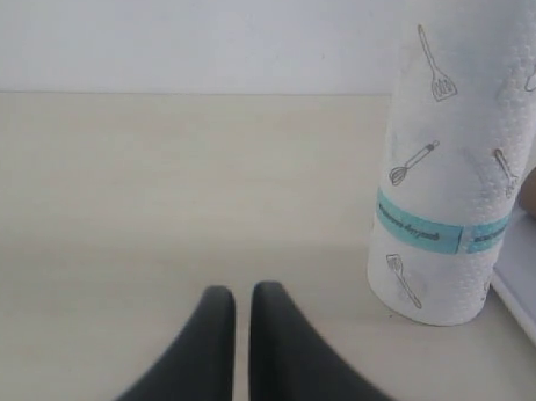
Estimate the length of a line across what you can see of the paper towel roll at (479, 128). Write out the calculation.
Physical span ≈ 7.5 cm
Edge pixels: (391, 105), (531, 142)
Span in the image = √((531 - 391)² + (142 - 105)²) = 145 px
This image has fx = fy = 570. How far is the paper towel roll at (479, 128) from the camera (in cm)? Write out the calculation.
Distance = focal length × physical span / span in the image = 570 × 7.5 / 145 = 29.5 cm
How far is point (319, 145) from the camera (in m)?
0.562
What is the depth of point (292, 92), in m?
0.672
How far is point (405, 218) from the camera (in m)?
0.339
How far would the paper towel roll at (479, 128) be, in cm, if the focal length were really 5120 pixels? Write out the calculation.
Distance = focal length × physical span / span in the image = 5120 × 7.5 / 145 = 264.8 cm
